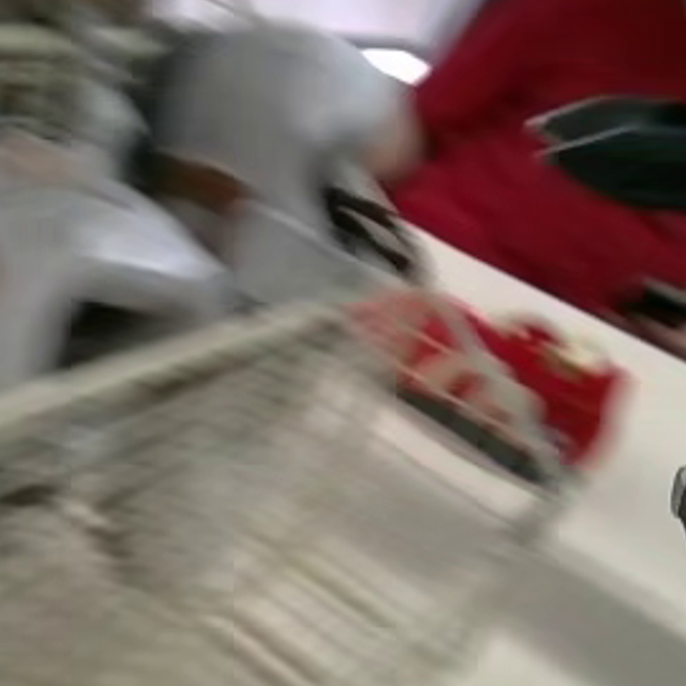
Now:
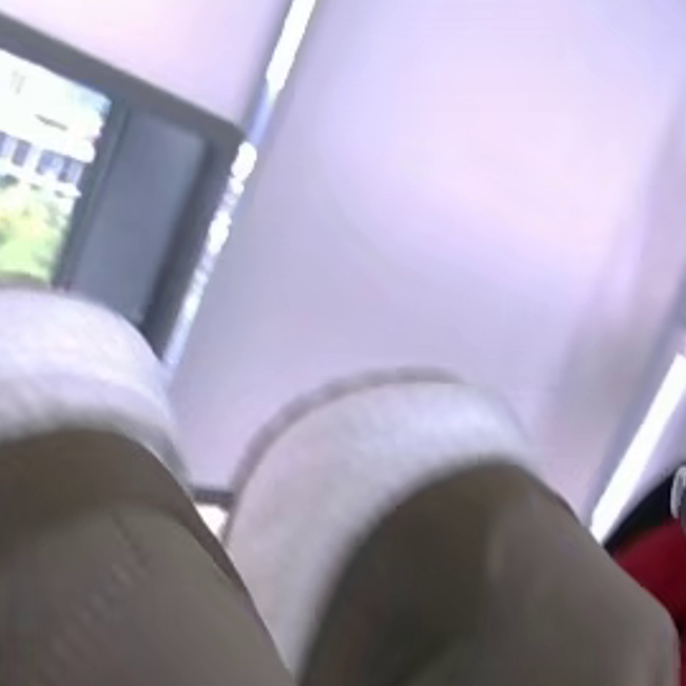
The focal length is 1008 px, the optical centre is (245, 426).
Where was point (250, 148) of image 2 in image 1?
out of view
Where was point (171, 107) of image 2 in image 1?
out of view
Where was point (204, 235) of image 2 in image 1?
out of view
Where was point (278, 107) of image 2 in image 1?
out of view
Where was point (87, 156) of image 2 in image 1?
out of view
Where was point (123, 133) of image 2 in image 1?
out of view
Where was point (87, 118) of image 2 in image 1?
out of view
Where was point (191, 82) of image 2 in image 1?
out of view
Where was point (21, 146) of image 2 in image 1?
out of view
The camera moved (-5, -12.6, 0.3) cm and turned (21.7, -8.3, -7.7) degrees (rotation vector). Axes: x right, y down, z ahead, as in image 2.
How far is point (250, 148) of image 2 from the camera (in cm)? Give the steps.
Match in image 1: out of view, so can't triangulate
Depth by eye ≈ 118.8 cm
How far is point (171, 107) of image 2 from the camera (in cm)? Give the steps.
Match in image 1: out of view, so can't triangulate
Depth by eye ≈ 109.8 cm
